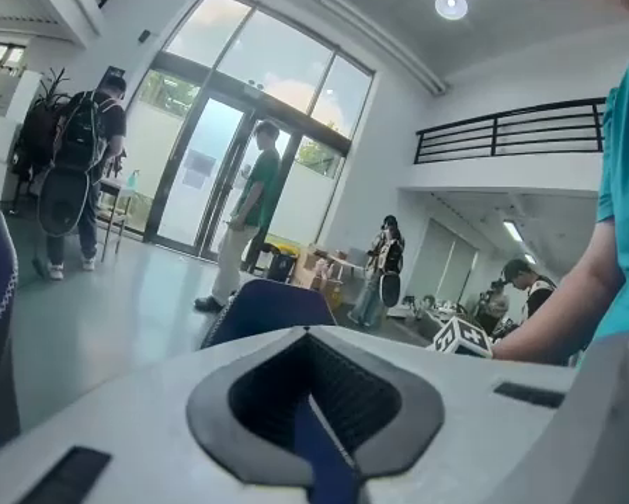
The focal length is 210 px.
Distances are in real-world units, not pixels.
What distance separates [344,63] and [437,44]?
2277 millimetres

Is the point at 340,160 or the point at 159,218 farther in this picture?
the point at 340,160

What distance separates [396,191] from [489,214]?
219.9 centimetres

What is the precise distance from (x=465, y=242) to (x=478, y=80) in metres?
4.222

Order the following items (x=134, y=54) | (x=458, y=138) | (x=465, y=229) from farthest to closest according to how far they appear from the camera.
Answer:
(x=465, y=229), (x=458, y=138), (x=134, y=54)

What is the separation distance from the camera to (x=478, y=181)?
2.472m

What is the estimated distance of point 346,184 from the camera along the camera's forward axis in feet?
10.975

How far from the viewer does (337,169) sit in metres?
3.542

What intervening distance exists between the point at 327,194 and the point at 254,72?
238.7 centimetres

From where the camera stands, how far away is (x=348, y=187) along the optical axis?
3377mm

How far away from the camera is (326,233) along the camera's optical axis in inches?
136.61

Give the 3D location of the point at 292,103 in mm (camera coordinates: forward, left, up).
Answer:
(2914, 335, 2407)

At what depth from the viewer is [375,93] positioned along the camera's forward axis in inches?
123.28

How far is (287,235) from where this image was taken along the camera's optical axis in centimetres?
343.0

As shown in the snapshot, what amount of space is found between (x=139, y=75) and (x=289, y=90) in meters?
2.310

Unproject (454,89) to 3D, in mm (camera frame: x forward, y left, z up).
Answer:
(3082, -2888, 3147)

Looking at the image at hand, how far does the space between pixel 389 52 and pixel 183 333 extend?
5.104 meters

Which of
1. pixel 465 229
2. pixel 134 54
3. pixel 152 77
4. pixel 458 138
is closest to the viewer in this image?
pixel 134 54

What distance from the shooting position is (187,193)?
2.641 meters

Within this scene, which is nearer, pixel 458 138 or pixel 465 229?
pixel 458 138

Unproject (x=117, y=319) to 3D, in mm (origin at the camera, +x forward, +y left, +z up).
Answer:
(1096, 1311, -506)

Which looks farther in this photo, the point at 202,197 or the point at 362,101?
the point at 362,101

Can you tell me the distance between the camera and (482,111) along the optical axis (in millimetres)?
2573
